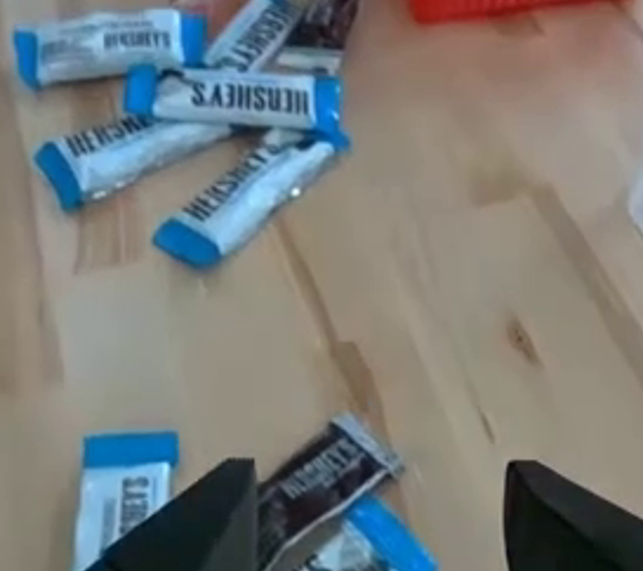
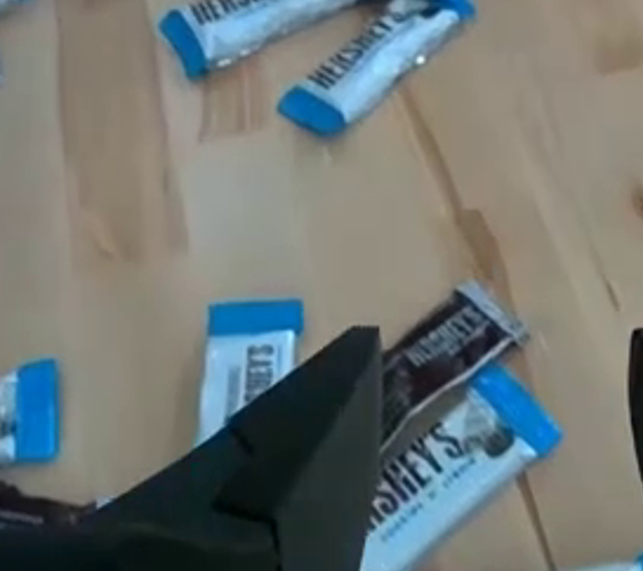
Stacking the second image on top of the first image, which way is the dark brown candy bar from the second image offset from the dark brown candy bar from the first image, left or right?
right
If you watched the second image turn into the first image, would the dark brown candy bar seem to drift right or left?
left
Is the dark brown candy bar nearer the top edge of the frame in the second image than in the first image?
yes
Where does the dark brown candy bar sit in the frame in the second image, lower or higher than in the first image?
higher
